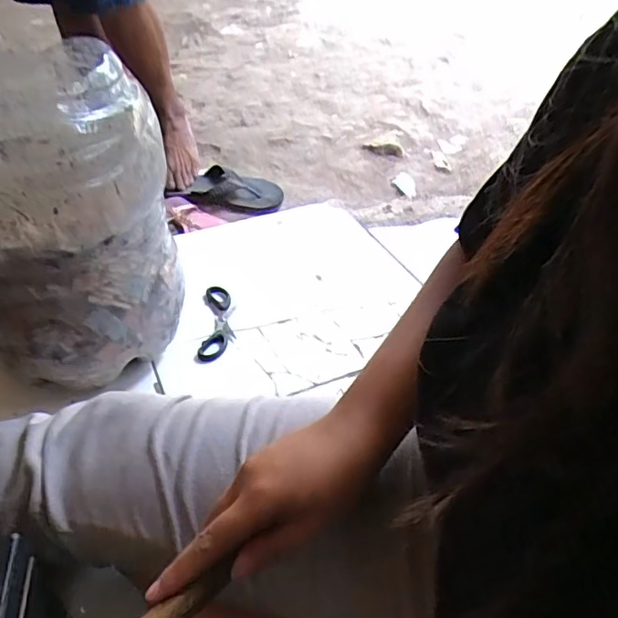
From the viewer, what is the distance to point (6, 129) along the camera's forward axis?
0.444m

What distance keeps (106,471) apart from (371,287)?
49.3 centimetres

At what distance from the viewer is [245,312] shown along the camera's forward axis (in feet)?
2.577

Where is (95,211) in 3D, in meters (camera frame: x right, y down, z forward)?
(-0.197, -0.090, 0.511)

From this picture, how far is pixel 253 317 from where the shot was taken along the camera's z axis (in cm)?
76.6

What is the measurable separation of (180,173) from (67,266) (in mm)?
741

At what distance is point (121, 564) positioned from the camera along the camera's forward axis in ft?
1.368

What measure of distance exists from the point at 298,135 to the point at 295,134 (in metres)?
0.011

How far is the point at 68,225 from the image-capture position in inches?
19.65

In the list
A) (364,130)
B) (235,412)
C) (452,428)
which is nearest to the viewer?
(452,428)

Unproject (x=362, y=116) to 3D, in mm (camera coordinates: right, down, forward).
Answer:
(154, -549, 1565)

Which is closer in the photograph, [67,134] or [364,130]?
[67,134]

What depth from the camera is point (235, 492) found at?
316mm

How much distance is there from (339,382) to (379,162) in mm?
823

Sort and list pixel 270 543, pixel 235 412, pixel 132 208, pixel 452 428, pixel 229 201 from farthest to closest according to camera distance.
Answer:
pixel 229 201
pixel 132 208
pixel 235 412
pixel 270 543
pixel 452 428

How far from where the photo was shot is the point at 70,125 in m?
0.473

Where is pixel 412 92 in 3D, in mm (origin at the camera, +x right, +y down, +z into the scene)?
(326, -684, 1732)

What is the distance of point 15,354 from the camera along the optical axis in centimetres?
57.2

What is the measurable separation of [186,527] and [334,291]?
1.557 ft

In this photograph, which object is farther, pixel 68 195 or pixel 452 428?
pixel 68 195

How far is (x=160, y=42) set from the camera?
0.966 meters

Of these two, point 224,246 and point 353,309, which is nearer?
point 353,309

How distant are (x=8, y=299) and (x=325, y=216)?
24.06 inches
